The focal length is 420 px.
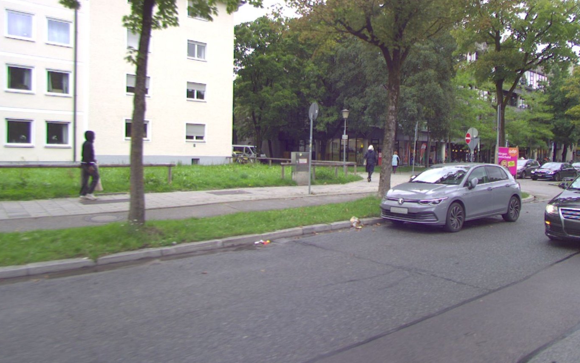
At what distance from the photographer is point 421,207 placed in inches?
345

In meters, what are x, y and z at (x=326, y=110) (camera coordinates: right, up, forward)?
(3.14, 5.90, 36.14)

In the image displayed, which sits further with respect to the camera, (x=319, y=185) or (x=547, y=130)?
(x=547, y=130)

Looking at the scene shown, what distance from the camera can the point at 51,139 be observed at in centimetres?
3032

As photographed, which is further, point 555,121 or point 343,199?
point 555,121

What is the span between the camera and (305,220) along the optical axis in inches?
367

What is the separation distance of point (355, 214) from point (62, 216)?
6406 millimetres

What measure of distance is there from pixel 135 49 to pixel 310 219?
189 inches

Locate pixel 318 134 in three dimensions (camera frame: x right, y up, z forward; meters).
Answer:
(2.94, 4.55, 42.32)

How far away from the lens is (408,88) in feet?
91.4

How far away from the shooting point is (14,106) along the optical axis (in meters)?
24.6

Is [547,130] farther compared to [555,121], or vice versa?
[555,121]

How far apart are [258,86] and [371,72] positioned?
12.8 metres

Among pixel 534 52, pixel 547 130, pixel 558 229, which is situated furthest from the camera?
pixel 547 130

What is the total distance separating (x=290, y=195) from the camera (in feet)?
42.9

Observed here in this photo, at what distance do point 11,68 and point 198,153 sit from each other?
41.9 feet

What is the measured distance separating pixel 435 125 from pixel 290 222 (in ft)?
85.1

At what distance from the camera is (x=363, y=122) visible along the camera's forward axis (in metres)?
34.8

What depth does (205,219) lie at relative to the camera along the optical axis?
9055 millimetres

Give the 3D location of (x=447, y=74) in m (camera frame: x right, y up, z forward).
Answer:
(12.18, 7.92, 31.51)

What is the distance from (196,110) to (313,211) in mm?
23012

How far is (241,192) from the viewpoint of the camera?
13.6m

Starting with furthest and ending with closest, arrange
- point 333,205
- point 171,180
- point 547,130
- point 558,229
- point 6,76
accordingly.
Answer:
point 547,130
point 6,76
point 171,180
point 333,205
point 558,229
